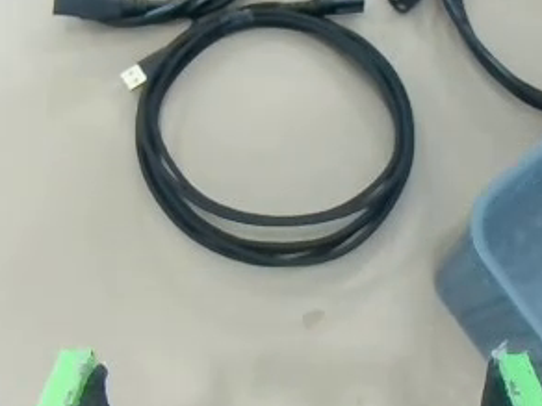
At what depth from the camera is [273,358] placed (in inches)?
14.66

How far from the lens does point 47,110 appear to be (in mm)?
415

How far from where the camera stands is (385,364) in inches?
14.57

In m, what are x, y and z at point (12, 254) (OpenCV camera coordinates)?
(-0.158, 0.032, 0.391)

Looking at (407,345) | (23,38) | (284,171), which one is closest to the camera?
(407,345)

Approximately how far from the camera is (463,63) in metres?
0.416

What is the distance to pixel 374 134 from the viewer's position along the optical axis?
40.5 centimetres

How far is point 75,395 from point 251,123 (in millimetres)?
308

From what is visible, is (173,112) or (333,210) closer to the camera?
(333,210)

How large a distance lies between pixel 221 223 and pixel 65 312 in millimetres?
106

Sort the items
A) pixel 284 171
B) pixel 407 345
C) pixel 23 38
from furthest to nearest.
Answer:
1. pixel 23 38
2. pixel 284 171
3. pixel 407 345

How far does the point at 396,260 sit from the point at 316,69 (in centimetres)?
12.9

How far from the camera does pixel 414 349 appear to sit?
372mm

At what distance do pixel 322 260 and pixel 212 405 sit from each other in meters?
0.102

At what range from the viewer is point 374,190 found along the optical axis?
381 mm

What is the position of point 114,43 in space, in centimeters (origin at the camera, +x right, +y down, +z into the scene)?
(-10.4, -10.2, 42.5)

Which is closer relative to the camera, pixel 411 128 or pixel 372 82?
pixel 411 128

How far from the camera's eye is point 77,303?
383mm

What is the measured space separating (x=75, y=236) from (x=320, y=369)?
0.534 ft

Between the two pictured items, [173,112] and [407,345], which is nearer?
[407,345]

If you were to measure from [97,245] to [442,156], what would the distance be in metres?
0.214

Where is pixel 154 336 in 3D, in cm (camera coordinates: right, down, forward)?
(-6.7, 7.5, 37.7)

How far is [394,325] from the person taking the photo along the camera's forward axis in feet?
1.231
